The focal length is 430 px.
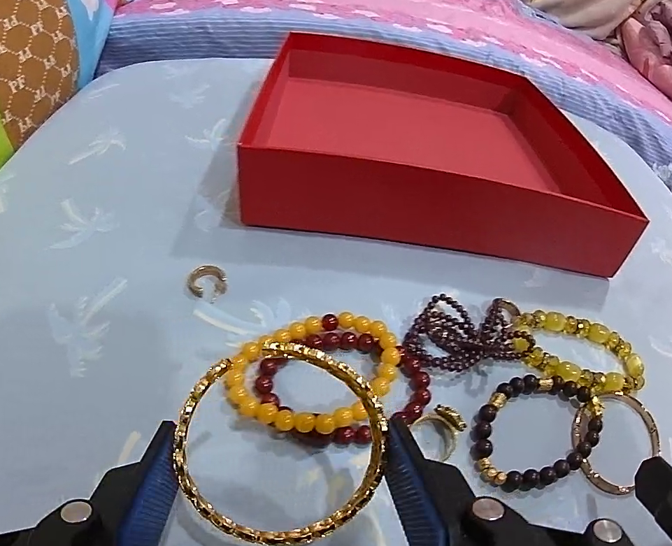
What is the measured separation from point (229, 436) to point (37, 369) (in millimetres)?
91

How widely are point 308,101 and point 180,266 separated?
215mm

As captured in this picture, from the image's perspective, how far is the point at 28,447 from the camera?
0.126 meters

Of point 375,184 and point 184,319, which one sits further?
point 375,184

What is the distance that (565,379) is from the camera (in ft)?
0.603

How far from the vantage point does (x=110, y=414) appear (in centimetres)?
14.4

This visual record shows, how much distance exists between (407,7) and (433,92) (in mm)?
360

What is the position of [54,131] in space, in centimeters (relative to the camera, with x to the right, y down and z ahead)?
(-22.9, -12.6, 29.1)

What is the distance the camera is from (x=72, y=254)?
0.198 metres

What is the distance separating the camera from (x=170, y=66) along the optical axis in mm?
405

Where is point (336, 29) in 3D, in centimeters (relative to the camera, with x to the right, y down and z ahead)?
(1.0, -29.6, 46.5)

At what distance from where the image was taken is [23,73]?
267mm

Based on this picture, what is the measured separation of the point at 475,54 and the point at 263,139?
0.373 m

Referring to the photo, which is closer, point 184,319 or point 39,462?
point 39,462

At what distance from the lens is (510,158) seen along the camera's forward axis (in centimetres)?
33.5

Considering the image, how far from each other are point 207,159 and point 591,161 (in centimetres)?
27.5

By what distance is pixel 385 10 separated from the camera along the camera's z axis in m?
0.576

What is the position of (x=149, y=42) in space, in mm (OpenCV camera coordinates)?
(-219, -295, 447)

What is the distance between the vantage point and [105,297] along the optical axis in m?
0.182

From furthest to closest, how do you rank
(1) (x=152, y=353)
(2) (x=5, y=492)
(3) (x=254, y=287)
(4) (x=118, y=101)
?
(4) (x=118, y=101) → (3) (x=254, y=287) → (1) (x=152, y=353) → (2) (x=5, y=492)

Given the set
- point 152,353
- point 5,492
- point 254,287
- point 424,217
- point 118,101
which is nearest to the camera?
point 5,492

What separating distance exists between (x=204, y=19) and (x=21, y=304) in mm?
426

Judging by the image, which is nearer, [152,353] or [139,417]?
[139,417]
